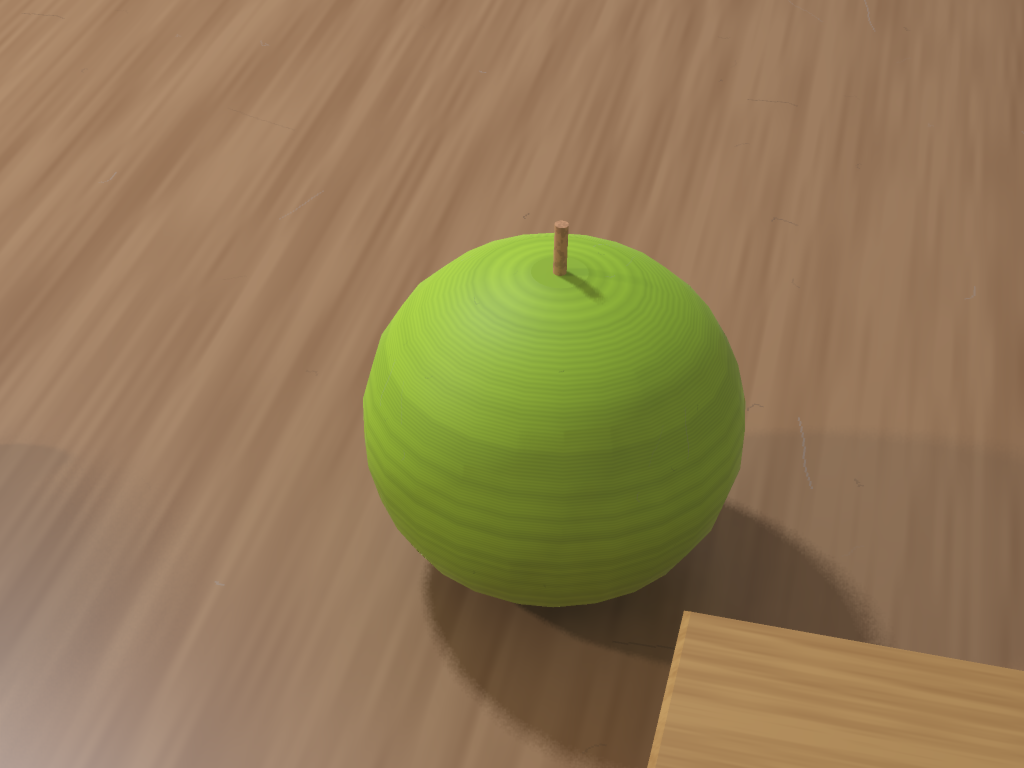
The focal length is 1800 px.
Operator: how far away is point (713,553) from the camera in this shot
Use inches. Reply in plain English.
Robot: Estimated at 14.4in.
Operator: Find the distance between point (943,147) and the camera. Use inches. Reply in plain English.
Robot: Roughly 19.8in from the viewpoint.
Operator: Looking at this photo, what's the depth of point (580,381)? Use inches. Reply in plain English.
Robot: 12.3in.
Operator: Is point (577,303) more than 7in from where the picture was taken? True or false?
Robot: True.
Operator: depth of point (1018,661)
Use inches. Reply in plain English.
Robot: 13.5in from the camera.
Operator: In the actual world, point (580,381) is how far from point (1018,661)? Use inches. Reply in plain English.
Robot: ~4.2in
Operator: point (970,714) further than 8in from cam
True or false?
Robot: True.
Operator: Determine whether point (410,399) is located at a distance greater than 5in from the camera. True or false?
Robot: True.
